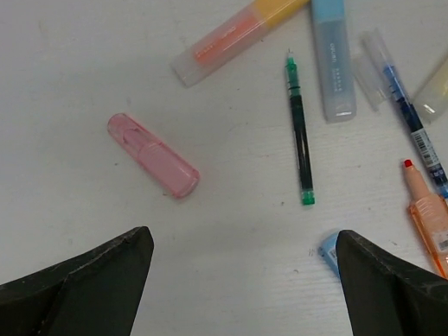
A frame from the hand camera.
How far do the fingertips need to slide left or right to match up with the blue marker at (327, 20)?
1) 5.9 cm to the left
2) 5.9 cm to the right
2

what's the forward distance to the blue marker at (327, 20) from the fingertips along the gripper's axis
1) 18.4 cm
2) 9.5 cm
1

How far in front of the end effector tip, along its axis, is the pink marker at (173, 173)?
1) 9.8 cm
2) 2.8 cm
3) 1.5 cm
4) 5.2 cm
1

